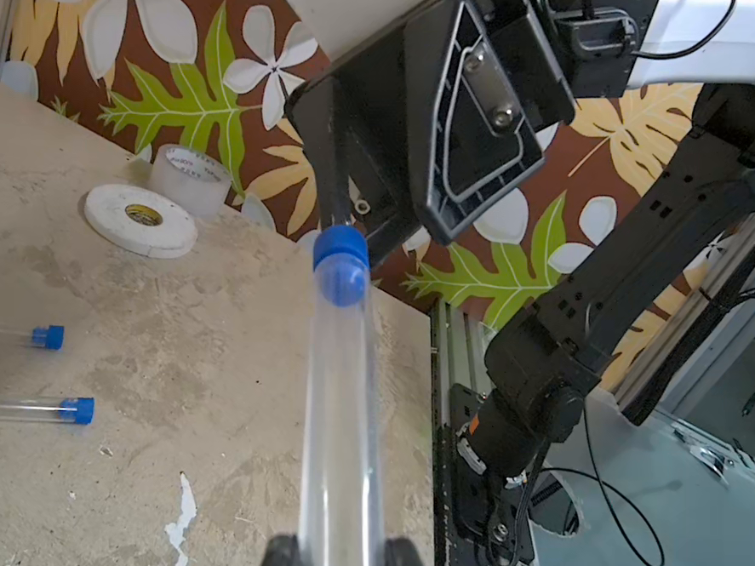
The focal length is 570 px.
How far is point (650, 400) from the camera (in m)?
0.799
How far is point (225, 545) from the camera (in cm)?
36.8
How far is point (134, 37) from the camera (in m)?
0.790
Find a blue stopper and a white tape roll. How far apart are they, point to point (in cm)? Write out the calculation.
Blue stopper: pixel (78, 406), depth ≈ 38.7 cm
White tape roll: pixel (134, 218), depth ≈ 62.5 cm
Difference across the image ≈ 13.9 cm
Depth difference = 62.5 - 38.7 = 23.8 cm
Straight-line distance = √(difference across the image² + depth difference²) = √(13.9² + 23.8²) = 27.6 cm
